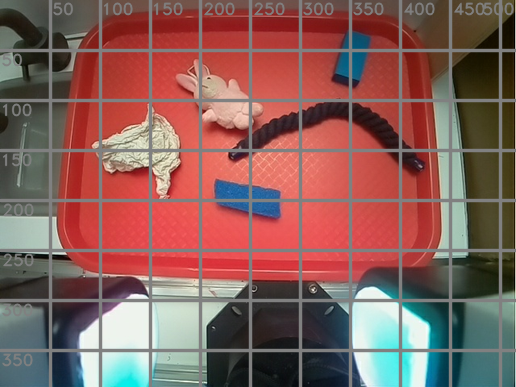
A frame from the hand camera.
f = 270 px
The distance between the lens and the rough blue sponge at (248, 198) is 0.270m.
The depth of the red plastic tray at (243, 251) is 0.278m.
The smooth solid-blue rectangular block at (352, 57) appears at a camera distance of 0.293m.
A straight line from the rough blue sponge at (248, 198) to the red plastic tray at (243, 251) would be 0.055m long.
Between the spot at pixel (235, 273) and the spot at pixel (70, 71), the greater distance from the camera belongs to the spot at pixel (70, 71).
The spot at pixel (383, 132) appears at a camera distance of 0.279m.
